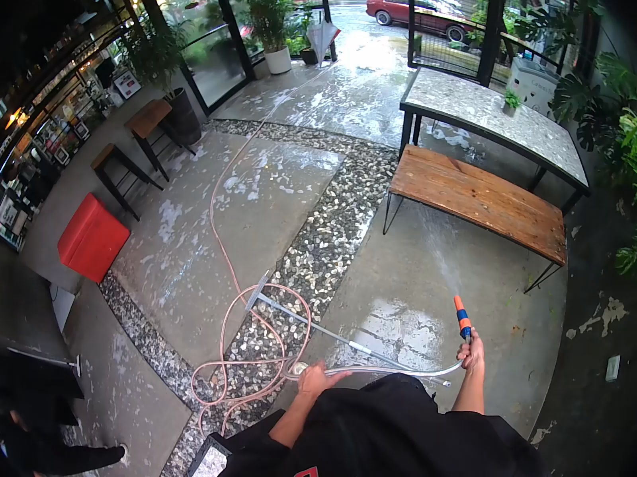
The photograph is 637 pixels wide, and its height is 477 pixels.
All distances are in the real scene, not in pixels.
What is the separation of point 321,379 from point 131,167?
9.258 feet

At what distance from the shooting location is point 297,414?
1.311ft

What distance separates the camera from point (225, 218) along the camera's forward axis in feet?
5.992

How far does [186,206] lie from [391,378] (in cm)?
215.3

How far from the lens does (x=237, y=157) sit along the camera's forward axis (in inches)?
86.65

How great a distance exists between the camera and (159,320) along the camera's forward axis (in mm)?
1471

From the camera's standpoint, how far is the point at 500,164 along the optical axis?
73.79 inches

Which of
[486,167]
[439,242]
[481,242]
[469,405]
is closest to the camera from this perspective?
[469,405]

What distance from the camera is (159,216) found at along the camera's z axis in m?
2.008

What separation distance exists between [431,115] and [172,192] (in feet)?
7.599

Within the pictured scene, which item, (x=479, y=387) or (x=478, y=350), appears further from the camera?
(x=478, y=350)

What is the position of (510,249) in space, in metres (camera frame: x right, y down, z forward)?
(1.336, 0.061, 1.318)

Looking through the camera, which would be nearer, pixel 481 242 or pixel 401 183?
pixel 401 183

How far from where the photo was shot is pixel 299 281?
1501 mm

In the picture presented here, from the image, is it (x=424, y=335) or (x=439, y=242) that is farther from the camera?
(x=424, y=335)

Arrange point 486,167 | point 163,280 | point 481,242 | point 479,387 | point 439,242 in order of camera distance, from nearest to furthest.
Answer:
point 479,387
point 439,242
point 481,242
point 163,280
point 486,167

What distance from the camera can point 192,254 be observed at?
1700 millimetres

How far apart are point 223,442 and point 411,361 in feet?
3.325

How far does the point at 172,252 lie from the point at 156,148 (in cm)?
122.8

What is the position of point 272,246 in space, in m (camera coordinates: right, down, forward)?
(-0.308, 0.050, 1.625)

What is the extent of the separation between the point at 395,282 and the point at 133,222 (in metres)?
2.517

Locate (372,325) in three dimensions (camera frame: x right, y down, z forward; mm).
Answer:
(302, 484, 1276)

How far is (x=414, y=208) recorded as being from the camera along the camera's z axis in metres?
1.566
